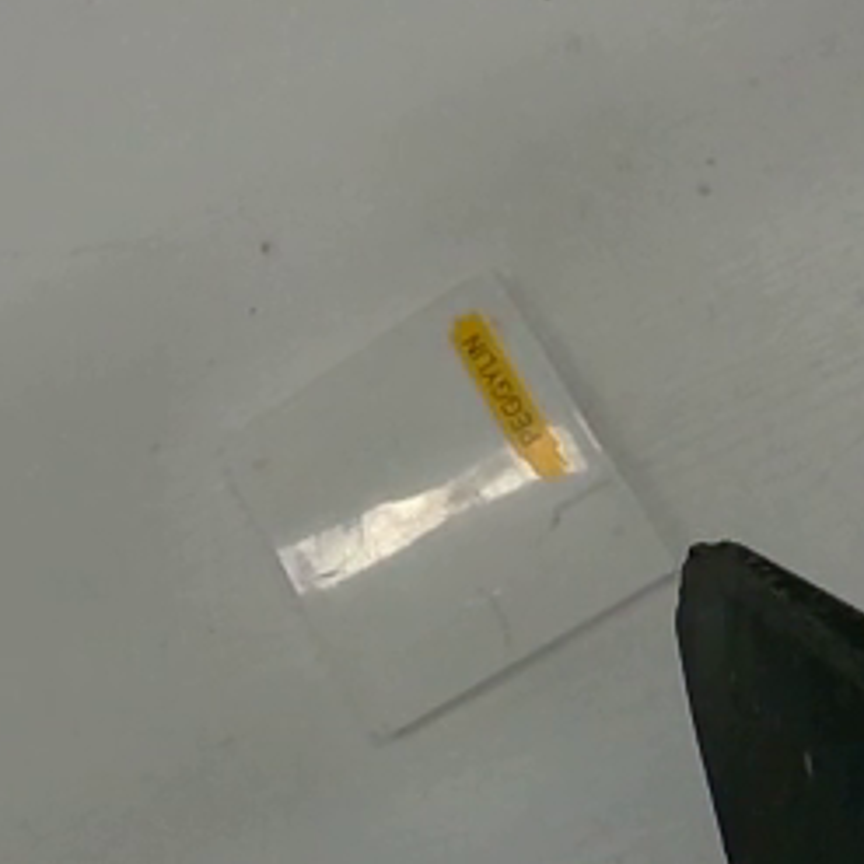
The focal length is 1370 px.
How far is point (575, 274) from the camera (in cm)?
30.1
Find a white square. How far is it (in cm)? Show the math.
Pixel: (435, 494)
Endpoints: (350, 357), (530, 657)
Size in the image = sqrt((530 - 350)^2 + (657 - 357)^2) = 350 px
Actual size: about 7.8 cm
Distance = focal length * actual size / size in the image = 1370 * 7.8 / 350 = 30.5 cm
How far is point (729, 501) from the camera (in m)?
0.286
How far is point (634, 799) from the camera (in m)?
0.286
